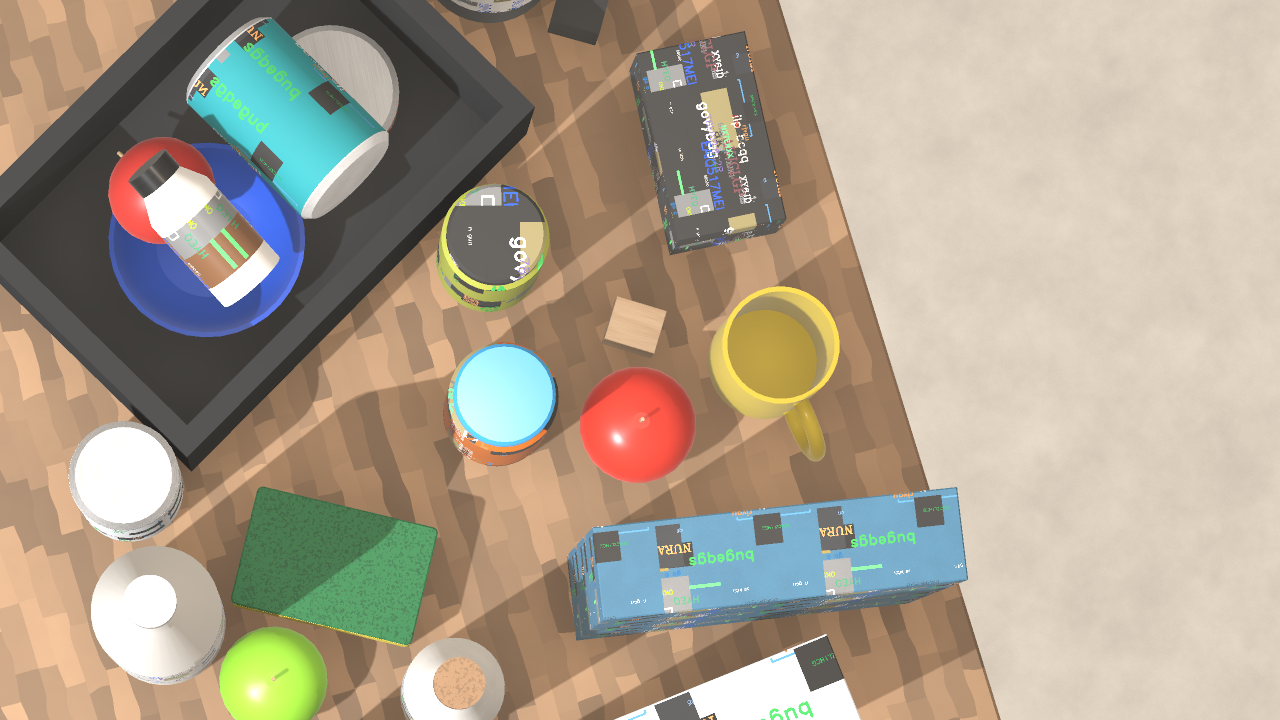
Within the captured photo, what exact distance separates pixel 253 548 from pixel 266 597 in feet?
0.103

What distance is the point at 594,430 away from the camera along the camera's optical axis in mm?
3125

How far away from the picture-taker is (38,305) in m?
3.044

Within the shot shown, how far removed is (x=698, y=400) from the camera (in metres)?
3.186

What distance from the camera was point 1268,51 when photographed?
4.169 metres

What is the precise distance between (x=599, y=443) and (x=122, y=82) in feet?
1.208

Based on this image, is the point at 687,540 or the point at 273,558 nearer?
the point at 687,540

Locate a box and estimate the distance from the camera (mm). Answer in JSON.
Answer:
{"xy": [766, 563], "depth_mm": 2887}

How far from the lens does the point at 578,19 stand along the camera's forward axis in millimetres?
3157

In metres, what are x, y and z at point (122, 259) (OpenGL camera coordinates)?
(-0.322, 0.062, -3.140)

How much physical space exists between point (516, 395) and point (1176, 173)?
1.241m

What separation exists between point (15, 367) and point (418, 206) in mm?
290

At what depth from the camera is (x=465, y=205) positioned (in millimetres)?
3039

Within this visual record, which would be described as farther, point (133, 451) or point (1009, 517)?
point (1009, 517)

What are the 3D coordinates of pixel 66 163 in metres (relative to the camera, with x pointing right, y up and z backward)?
(-0.355, 0.122, -3.126)

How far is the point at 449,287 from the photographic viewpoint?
314.4 cm

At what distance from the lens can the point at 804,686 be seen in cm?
290.9
